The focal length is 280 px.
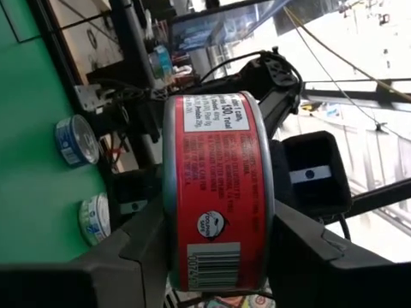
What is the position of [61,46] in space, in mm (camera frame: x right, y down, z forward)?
(-284, -211, 527)

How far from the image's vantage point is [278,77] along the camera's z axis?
0.459 m

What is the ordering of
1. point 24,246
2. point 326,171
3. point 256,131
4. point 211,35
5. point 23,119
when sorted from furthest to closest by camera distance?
point 211,35, point 23,119, point 24,246, point 326,171, point 256,131

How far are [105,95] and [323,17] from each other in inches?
130.72

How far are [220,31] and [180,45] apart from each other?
167mm

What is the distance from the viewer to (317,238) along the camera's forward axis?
0.070 m

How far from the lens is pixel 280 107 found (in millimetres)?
424

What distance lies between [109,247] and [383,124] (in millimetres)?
3565

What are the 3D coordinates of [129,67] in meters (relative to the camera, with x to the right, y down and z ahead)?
(-0.229, -0.261, 0.822)

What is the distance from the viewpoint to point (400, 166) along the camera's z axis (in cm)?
296.6

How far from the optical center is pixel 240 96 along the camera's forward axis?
0.105m

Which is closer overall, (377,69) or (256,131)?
(256,131)

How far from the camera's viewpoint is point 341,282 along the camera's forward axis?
2.12 inches

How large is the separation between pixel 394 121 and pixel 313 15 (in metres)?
1.424

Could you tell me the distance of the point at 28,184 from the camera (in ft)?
1.027

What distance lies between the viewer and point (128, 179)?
23.7 centimetres
